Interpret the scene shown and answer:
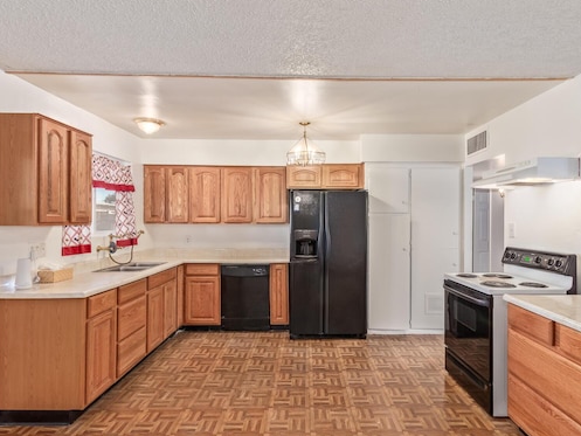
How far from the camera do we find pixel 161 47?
2.37m

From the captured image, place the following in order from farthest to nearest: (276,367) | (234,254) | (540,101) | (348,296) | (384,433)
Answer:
(234,254) > (348,296) > (276,367) > (540,101) > (384,433)

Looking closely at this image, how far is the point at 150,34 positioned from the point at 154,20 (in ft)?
0.57

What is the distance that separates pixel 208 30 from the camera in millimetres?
2156

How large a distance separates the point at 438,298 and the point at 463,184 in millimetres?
1409

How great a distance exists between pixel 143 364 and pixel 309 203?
239 cm

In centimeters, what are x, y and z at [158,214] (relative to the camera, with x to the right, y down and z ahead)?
(-169, -4, 514)

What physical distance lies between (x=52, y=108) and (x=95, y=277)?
4.70 feet

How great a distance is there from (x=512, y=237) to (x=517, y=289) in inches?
41.0

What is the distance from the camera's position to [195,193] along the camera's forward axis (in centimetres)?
513

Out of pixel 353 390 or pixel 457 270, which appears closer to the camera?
pixel 353 390

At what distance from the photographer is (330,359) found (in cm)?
388

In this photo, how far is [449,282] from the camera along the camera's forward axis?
3324mm

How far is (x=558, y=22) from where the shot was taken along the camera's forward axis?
6.45 ft

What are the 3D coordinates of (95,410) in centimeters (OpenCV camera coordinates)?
(-140, 139, 289)

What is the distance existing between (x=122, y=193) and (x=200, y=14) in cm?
327

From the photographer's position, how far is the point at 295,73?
107 inches

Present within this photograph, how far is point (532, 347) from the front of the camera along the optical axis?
223 cm

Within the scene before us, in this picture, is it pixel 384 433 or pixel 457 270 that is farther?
pixel 457 270

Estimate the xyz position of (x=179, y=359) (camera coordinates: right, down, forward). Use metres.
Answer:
(-1.09, 1.39, 3.93)

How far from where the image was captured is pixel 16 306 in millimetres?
2696

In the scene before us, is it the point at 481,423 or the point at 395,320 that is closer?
the point at 481,423

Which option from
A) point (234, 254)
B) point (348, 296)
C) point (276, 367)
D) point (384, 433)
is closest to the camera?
point (384, 433)
